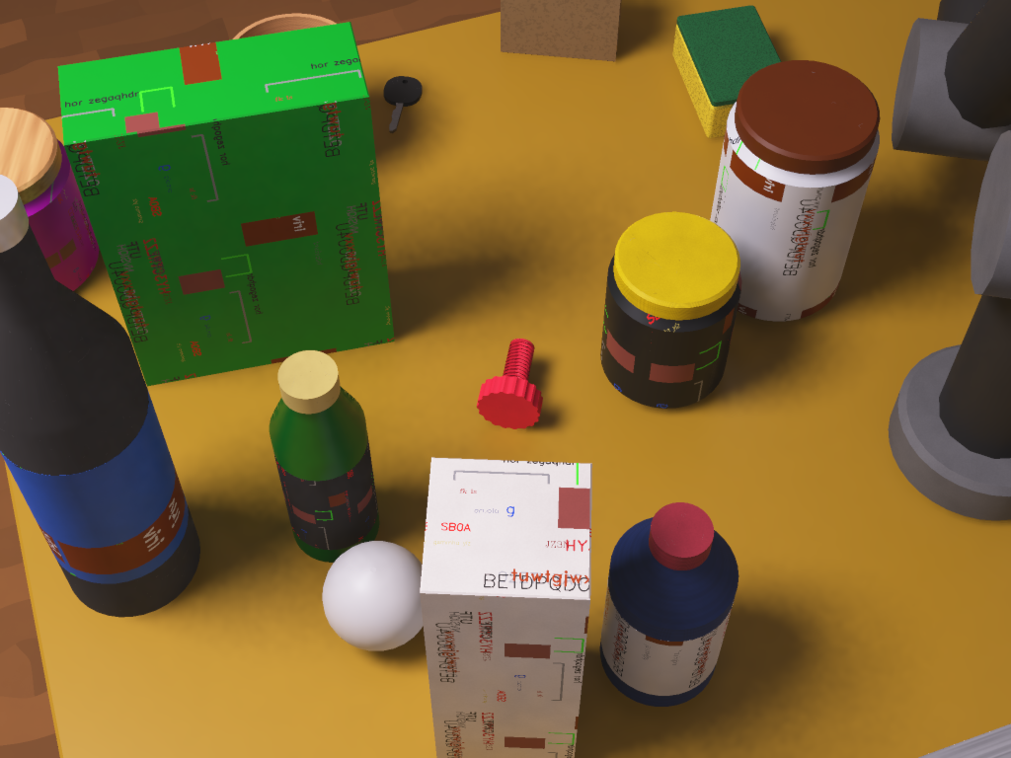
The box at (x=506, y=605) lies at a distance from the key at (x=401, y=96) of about 21 in.
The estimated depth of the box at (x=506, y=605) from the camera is 24 in.
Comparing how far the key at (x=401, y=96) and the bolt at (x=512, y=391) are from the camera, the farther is the key.
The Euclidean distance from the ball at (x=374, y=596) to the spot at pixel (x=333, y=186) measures 9 in.
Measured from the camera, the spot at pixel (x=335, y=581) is 30 in away.
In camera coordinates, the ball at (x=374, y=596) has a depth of 30 in.
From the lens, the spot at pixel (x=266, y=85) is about 30 in away.
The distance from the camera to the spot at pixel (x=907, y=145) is 36 in.
